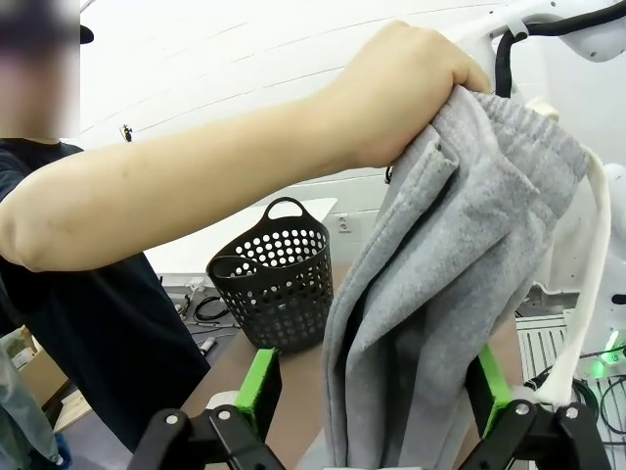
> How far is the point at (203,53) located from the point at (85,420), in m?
2.31
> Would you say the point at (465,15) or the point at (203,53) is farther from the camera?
point at (203,53)
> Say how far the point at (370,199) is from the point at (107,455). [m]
2.00
